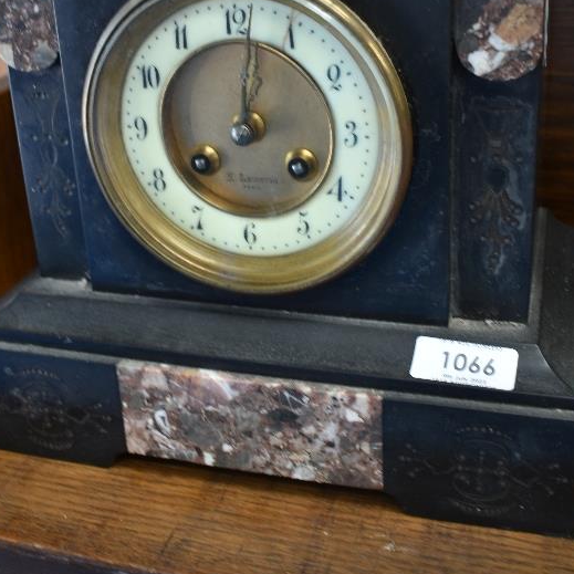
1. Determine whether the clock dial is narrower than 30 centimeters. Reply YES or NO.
YES
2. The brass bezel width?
15.2 centimeters
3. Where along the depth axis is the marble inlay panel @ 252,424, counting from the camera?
67.3 centimeters
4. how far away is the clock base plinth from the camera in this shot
65.8 centimeters
